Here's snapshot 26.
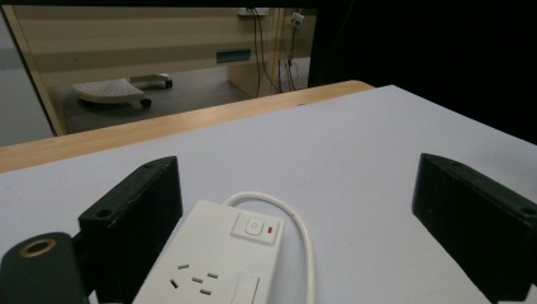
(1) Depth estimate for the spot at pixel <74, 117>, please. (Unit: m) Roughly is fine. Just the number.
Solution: 1.5
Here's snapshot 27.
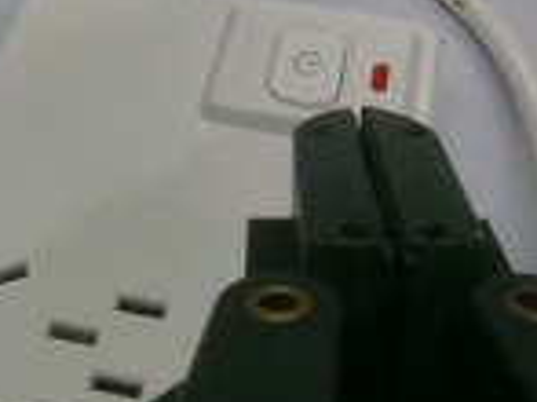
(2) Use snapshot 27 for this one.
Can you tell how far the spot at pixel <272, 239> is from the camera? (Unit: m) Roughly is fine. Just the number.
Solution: 0.1
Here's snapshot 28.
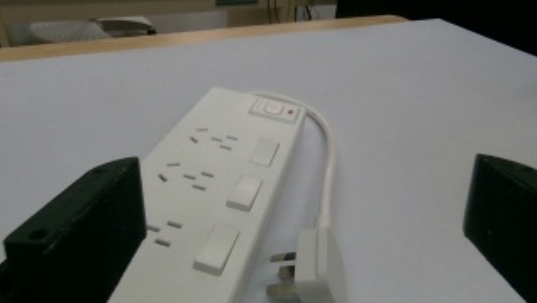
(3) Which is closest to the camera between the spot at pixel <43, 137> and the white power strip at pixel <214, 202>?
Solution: white power strip at pixel <214, 202>
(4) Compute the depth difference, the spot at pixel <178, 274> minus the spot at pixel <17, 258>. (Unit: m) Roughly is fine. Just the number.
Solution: 0.1
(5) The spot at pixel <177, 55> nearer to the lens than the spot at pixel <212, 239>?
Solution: Nope.
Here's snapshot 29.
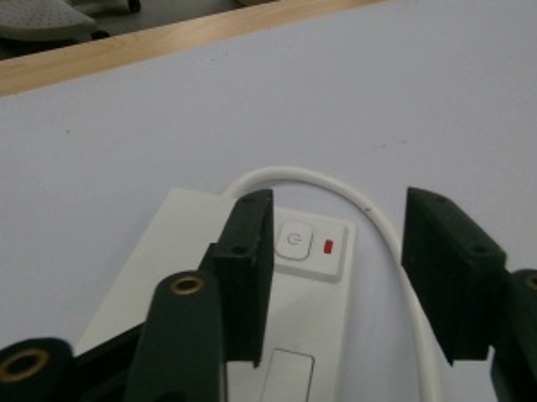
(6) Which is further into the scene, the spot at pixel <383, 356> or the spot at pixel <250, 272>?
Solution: spot at pixel <383, 356>
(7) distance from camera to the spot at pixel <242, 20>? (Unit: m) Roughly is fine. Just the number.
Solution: 0.4
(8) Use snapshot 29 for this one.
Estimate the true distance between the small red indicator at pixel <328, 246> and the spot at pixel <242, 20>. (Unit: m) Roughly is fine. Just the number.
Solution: 0.3
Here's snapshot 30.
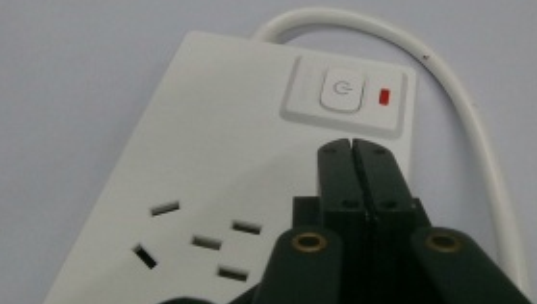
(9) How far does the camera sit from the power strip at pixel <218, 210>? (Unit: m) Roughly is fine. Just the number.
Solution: 0.1
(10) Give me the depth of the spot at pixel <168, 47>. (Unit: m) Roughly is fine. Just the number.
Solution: 0.2
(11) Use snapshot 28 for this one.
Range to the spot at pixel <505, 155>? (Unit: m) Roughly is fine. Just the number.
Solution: 0.3
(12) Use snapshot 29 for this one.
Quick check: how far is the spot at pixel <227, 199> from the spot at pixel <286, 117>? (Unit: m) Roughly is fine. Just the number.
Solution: 0.1
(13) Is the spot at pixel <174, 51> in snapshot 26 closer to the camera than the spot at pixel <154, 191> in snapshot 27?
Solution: Nope.
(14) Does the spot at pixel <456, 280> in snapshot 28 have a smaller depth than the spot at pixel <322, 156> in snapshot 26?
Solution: Yep.
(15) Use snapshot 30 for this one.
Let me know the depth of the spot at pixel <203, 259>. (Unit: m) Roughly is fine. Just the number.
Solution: 0.1
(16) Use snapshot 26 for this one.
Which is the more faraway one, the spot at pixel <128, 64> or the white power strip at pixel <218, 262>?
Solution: spot at pixel <128, 64>
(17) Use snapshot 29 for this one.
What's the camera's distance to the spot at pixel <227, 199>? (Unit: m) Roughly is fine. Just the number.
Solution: 0.2
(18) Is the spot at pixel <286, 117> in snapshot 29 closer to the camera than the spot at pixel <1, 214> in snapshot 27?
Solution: Nope.
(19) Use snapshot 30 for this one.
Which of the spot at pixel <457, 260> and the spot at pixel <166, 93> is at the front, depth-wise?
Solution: spot at pixel <457, 260>
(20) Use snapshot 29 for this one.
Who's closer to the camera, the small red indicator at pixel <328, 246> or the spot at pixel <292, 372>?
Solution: spot at pixel <292, 372>
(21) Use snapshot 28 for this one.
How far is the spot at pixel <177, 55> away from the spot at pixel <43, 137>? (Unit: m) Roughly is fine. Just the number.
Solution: 0.2
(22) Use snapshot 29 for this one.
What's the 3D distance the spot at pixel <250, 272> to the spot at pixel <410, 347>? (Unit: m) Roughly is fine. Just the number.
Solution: 0.1
